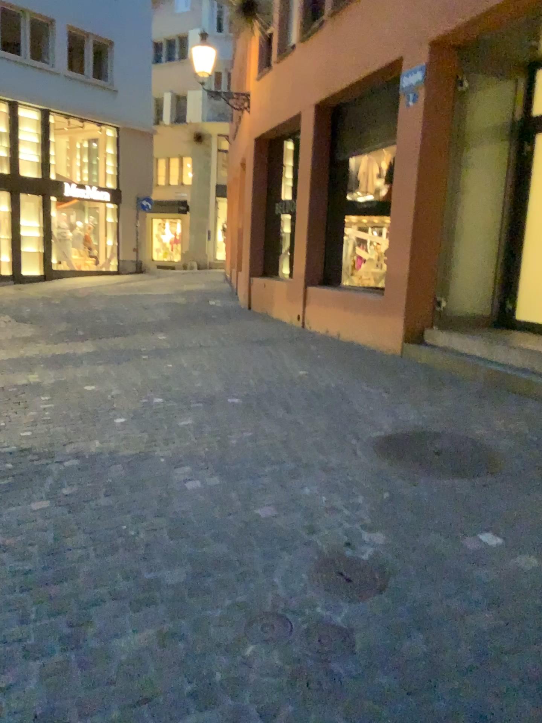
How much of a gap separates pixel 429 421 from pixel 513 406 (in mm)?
839

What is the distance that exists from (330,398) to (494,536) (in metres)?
2.20

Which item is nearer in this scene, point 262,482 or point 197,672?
point 197,672

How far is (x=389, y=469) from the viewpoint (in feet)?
10.6

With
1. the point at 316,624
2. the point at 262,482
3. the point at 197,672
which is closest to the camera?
the point at 197,672

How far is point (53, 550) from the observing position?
93.3 inches

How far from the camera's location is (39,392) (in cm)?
489

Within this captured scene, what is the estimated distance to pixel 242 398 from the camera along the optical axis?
15.2 ft

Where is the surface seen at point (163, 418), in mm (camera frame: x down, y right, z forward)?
(447, -737, 4148)

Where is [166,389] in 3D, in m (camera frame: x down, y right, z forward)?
(0.30, -0.85, 4.90)

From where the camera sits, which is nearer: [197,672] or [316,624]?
[197,672]

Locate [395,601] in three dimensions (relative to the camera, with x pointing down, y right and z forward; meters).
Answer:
(0.86, 0.44, 2.07)

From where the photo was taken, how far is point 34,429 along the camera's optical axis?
3.89 metres

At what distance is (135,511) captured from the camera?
2.71 metres

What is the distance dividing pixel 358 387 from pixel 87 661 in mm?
3510

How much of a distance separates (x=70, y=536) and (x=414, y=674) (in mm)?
1466

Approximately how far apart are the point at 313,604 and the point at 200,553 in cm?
53

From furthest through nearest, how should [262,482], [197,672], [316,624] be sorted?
[262,482] > [316,624] > [197,672]

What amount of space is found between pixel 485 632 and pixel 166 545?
48.4 inches

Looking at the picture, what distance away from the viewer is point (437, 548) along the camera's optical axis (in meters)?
2.42

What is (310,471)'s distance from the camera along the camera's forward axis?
125 inches

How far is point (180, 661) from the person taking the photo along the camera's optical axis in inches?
70.4
